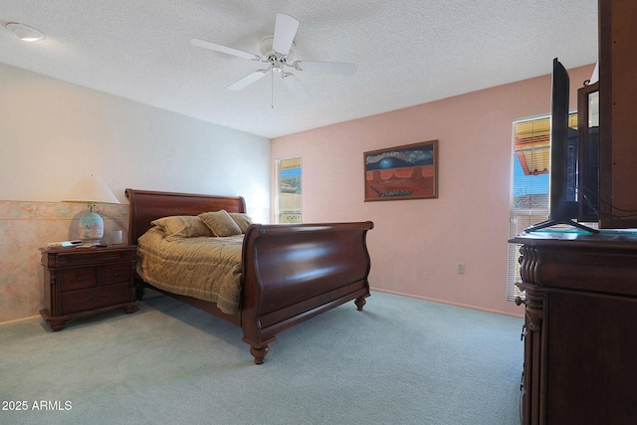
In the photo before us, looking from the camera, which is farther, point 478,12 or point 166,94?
point 166,94

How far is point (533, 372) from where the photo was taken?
2.89 feet

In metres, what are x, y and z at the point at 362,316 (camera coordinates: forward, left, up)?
(2.87, -0.46, -1.07)

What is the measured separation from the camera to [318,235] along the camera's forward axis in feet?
8.40

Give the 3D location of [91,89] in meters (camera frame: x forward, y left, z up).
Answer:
(3.16, 2.59, 1.41)

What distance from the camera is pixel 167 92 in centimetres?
322

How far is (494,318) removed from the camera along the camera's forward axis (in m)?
2.83

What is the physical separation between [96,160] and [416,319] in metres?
3.94

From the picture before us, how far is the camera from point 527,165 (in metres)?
2.94

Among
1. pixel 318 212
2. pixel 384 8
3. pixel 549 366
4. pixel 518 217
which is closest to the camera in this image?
pixel 549 366

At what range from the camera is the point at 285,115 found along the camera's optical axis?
400 centimetres

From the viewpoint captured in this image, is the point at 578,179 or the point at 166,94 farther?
the point at 166,94

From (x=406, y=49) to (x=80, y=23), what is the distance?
2534 millimetres

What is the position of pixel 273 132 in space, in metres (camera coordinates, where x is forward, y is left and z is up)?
(4.89, 0.80, 1.40)

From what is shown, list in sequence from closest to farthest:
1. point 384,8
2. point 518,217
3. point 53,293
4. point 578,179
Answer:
point 578,179 → point 384,8 → point 53,293 → point 518,217

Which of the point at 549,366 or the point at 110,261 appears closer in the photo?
the point at 549,366

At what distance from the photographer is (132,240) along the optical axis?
335cm

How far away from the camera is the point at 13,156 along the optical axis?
8.83 feet

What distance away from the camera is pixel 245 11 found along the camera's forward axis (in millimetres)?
1929

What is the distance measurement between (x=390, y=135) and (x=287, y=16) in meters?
2.50

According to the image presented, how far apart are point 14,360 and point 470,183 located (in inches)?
170

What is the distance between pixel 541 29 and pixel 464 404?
265 cm

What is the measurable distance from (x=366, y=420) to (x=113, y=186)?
3.59m
